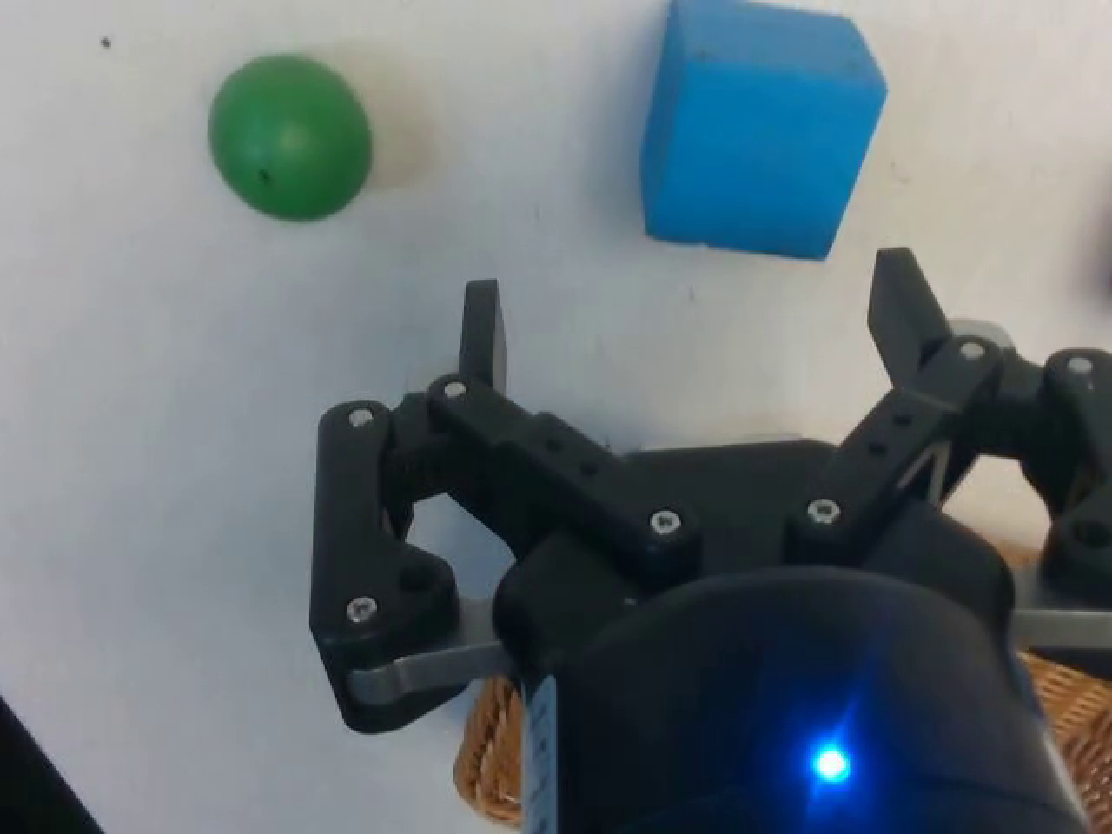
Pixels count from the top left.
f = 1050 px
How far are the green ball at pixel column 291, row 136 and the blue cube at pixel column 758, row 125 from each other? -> 11.9 cm
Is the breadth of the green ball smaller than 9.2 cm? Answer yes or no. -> yes
